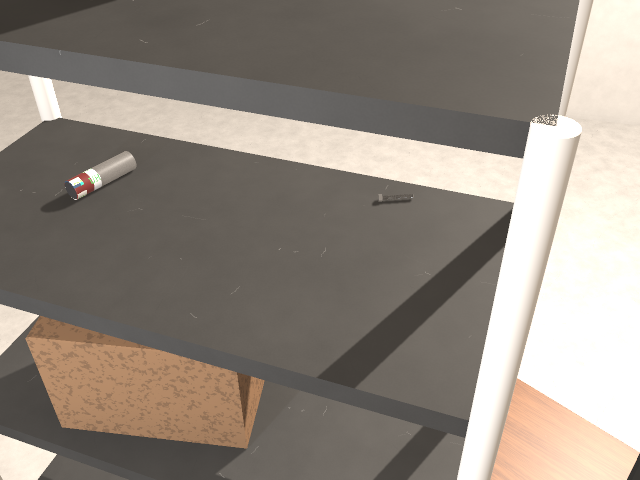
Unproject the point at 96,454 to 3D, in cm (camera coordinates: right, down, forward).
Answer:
(-16.0, 15.3, 47.9)

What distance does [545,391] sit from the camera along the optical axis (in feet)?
6.702

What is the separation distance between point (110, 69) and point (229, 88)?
0.052 meters

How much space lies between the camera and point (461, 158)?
3.100m

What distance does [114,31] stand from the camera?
280 millimetres

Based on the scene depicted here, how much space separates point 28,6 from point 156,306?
164 millimetres

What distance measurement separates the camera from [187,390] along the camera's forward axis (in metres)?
0.447

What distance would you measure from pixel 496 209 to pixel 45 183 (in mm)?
312

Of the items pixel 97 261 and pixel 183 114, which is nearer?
pixel 97 261

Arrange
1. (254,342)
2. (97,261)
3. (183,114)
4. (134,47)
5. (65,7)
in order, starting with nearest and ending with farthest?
(134,47) → (65,7) → (254,342) → (97,261) → (183,114)

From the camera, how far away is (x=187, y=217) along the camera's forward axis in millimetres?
439

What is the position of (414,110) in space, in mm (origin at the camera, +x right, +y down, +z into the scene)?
(32, -44, 227)

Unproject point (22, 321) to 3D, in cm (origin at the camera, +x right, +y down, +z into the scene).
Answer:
(-102.2, 28.0, 230.2)

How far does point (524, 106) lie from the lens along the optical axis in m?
0.223

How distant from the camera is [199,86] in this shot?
0.827 ft

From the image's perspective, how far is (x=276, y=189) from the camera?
463 mm

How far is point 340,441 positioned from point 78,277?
0.720 feet

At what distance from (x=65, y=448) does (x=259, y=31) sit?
352mm

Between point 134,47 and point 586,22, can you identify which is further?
point 586,22

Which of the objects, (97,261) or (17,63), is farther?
(97,261)

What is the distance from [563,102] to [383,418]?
0.258 metres

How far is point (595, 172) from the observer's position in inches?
117.90

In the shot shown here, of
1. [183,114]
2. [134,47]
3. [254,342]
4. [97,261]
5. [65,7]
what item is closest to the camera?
[134,47]
